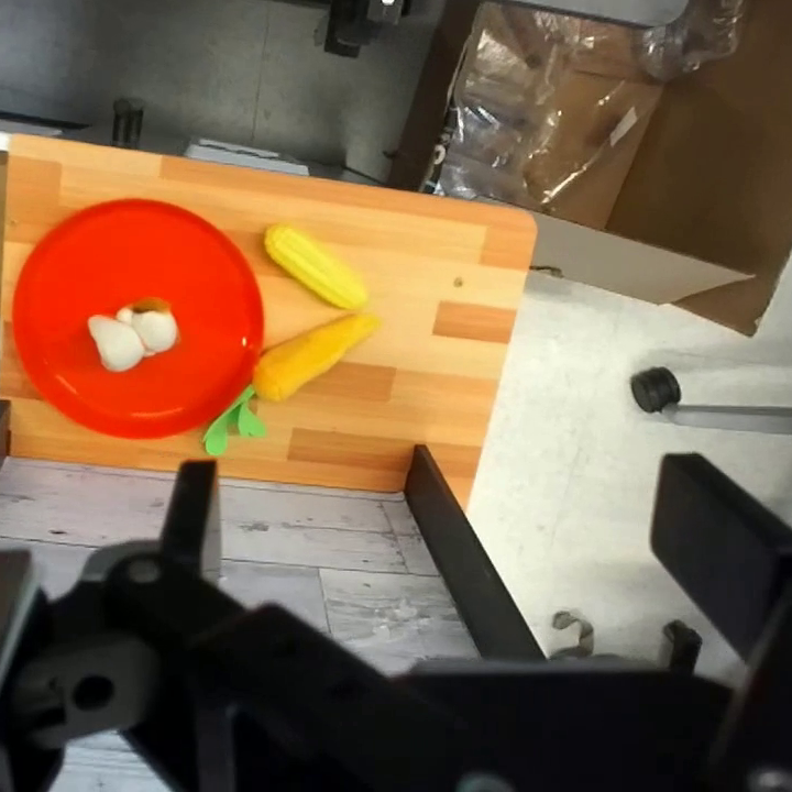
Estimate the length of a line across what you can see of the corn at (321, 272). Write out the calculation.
True span ≈ 8.9 cm
Opposite edges: (267, 229), (363, 305)
Span in pixels = sqrt((363 - 267)^2 + (305 - 229)^2) = 122 px
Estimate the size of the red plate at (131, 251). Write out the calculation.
True span ≈ 18.4 cm
Opposite edges: (14, 308), (262, 330)
Span in pixels = sqrt((262 - 14)^2 + (330 - 308)^2) = 249 px
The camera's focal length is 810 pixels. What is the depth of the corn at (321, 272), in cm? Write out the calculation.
Depth = focal length * true span / span in pixels = 810 * 8.9 / 122 = 59.1 cm
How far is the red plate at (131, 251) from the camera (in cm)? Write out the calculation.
Depth = focal length * true span / span in pixels = 810 * 18.4 / 249 = 59.9 cm
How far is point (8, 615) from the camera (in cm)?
10.2
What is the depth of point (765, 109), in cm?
91.8
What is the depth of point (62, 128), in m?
1.12
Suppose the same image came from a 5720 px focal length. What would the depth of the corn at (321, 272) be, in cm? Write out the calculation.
Depth = focal length * true span / span in pixels = 5720 * 8.9 / 122 = 417.3 cm
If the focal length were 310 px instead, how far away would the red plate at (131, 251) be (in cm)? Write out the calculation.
Depth = focal length * true span / span in pixels = 310 * 18.4 / 249 = 22.9 cm
